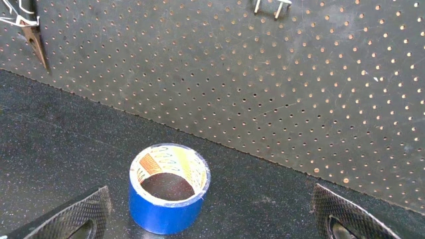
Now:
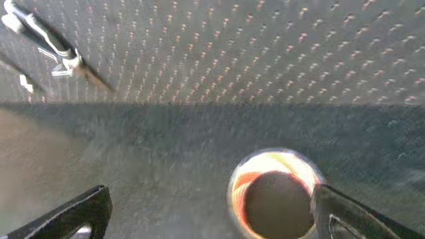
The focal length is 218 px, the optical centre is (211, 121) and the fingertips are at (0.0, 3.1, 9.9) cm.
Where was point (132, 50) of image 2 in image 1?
[94, 43]
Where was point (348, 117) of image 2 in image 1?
[238, 157]
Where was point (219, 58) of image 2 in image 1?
[163, 78]
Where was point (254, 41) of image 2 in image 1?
[193, 75]
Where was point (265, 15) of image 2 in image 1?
[206, 62]
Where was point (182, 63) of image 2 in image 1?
[132, 71]
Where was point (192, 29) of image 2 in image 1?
[154, 48]
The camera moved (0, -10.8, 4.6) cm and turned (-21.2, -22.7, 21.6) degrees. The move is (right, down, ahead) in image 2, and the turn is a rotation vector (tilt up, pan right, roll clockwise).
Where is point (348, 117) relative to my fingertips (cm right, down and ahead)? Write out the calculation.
Match in image 1: (238, 157)
Lens distortion: small
Without the rotation = (238, 157) rotated by (21.2, 22.7, -21.6) degrees = (333, 42)
Shift in y = 42 − 117 = -75 px
Pixels from centre = 42 − 121 = -79 px
Depth = (focal length × move down − pixels from centre × move ahead) / shift = (218 × (-10.8) − (-79) × 4.6) / (-75) = (-2354.4 − (-363.4)) / (-75) = -1991 / (-75) = 26.5 cm
Right of the camera ≈ 16.8 cm
Down from the camera ≈ -0.6 cm
Offset = (right, down, depth) − fingertips = (16.8, -0.6, 26.5) − (0.0, 3.1, 9.9) = (16.8, -3.7, 16.6) cm
Between the fingers? no
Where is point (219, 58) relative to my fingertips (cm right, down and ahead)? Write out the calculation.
Match in image 1: (163, 78)
Lens distortion: small
Without the rotation = (163, 78) rotated by (21.2, 22.7, -21.6) degrees = (218, -6)
Shift in y = -6 − 58 = -64 px
Pixels from centre = -6 − 121 = -127 px
Depth = (focal length × move down − pixels from centre × move ahead) / shift = (218 × (-10.8) − (-127) × 4.6) / (-64) = (-2354.4 − (-584.2)) / (-64) = -1770.2 / (-64) = 27.7 cm
Right of the camera = (x − centre x) × depth / focal length = (219 − 211) × 27.7 / 218 = 1.0 cm
Down from the camera = (y − centre y) × depth / focal length = (58 − 121) × 27.7 / 218 = -8.0 cm
Offset = (right, down, depth) − fingertips = (1.0, -8.0, 27.7) − (0.0, 3.1, 9.9) = (1.0, -11.1, 17.8) cm
Between the fingers? no
